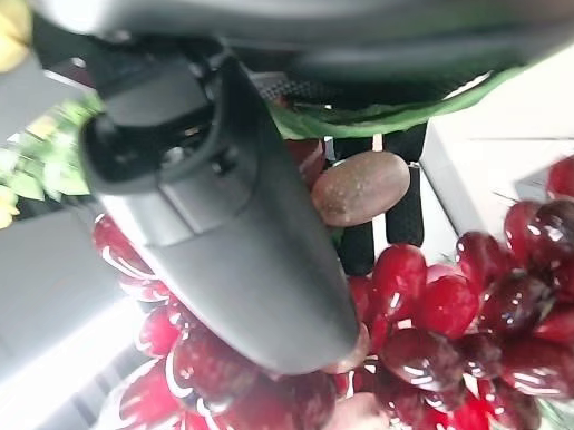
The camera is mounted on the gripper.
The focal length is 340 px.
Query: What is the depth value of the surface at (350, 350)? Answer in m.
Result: It's roughly 0.085 meters from the lens.
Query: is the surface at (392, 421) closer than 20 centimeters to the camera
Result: Yep
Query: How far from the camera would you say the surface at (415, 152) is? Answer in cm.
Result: Roughly 12.6 centimeters from the viewpoint.
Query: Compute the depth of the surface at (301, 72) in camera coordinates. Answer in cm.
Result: It's roughly 6.2 centimeters from the lens.
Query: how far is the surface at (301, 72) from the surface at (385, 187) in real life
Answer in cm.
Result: They're about 5.1 centimeters apart.
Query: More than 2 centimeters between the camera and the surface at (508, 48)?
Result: Yep
